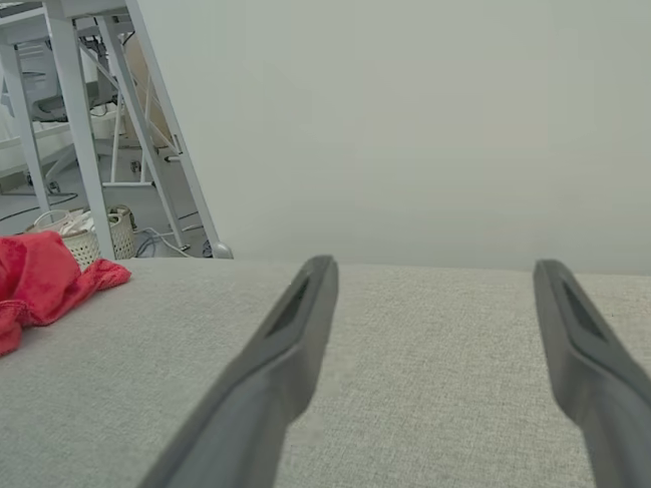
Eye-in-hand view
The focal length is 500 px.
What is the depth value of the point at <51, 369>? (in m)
0.454 metres
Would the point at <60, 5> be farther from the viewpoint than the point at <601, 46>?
yes
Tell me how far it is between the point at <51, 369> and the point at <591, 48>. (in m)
0.596 metres
